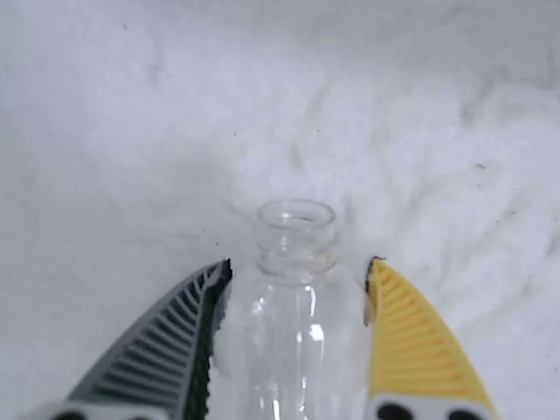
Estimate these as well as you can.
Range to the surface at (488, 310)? Its depth is about 5.5 in.
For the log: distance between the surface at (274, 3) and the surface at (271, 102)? The distance is about 1.2 in.
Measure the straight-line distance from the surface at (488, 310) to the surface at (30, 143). It comes to 6.3 in.
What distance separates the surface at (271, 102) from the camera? 5.2 in from the camera.
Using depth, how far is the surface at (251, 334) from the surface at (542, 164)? Best guess: 4.2 in.
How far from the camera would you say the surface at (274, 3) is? 5.0 in or so.
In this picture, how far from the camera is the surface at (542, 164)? Close to 5.2 in.
